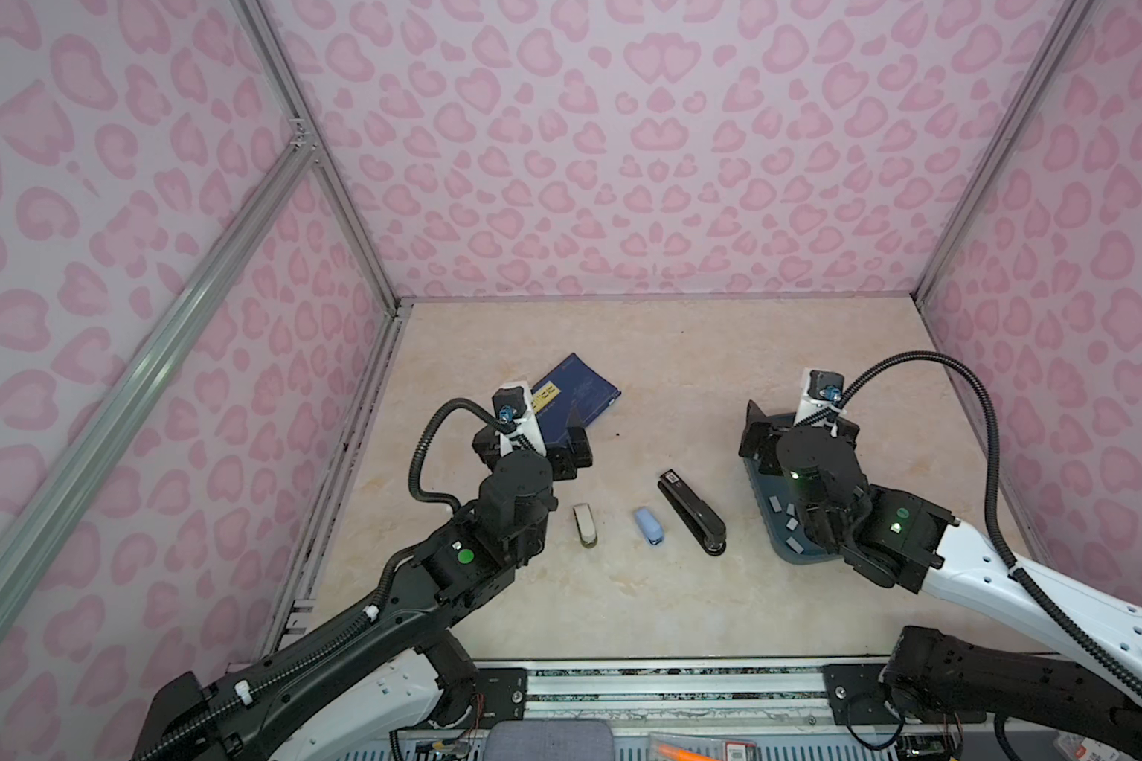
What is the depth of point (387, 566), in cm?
52.8
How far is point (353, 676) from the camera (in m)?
0.474
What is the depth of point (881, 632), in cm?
79.4
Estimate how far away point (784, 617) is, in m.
0.818
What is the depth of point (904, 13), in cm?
83.8
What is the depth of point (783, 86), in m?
0.923
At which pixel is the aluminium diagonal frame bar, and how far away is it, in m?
(188, 316), 0.673 m
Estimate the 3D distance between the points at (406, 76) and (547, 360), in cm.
55.3
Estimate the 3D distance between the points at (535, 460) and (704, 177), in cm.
69.2
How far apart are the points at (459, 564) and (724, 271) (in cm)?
85.4
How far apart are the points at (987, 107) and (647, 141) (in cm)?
57.4
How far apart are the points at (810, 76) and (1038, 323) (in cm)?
56.2
